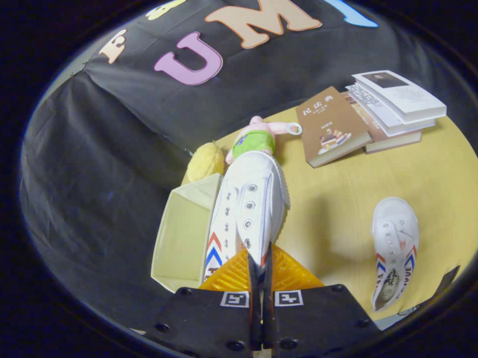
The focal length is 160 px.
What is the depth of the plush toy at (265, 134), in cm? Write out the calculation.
Physical size ≈ 20.1 cm
Edge pixels: (233, 142), (301, 127)
Apparent size = √((301 - 233)² + (142 - 127)²) = 70 px
Distance = focal length · physical size / apparent size = 160 · 20.1 / 70 = 45.9 cm
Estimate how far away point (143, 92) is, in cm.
56.4
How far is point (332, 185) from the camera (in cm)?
34.9
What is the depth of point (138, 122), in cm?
69.8
